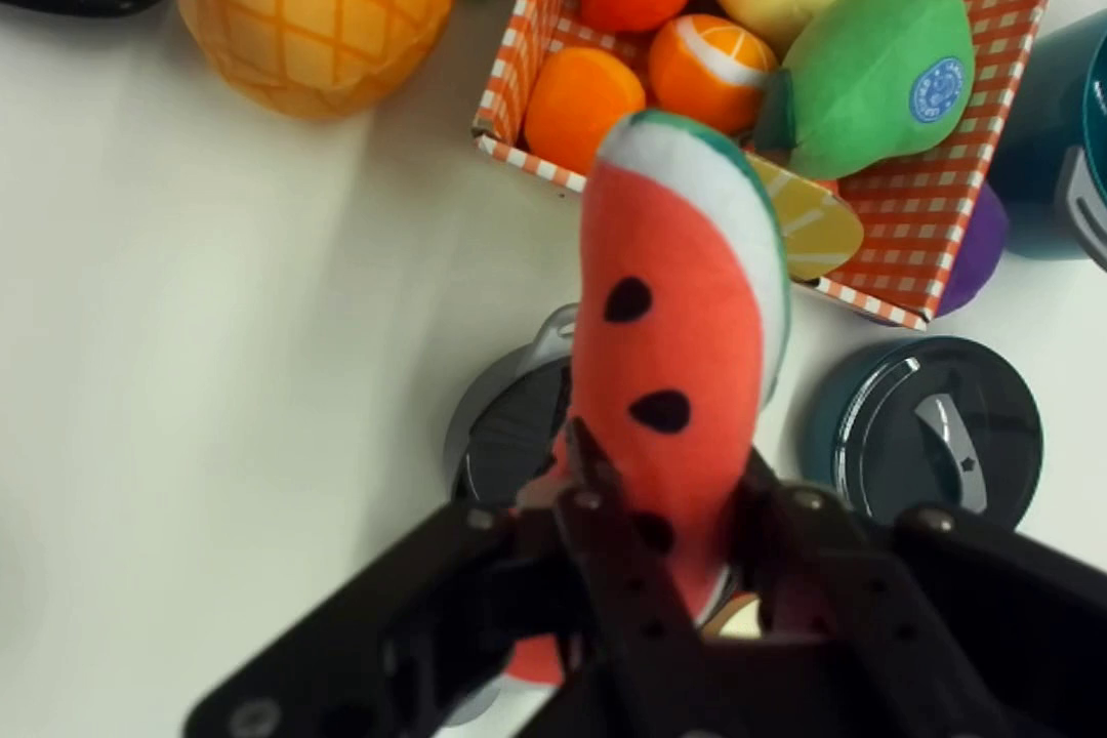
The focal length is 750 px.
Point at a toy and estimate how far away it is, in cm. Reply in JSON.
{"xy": [672, 338], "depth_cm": 13.4}
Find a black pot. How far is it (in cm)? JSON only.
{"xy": [508, 431], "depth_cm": 26.7}
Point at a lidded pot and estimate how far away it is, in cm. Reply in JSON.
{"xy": [929, 431], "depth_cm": 35.9}
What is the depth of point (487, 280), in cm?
34.1
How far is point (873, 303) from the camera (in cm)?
27.4
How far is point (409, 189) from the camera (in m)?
0.332
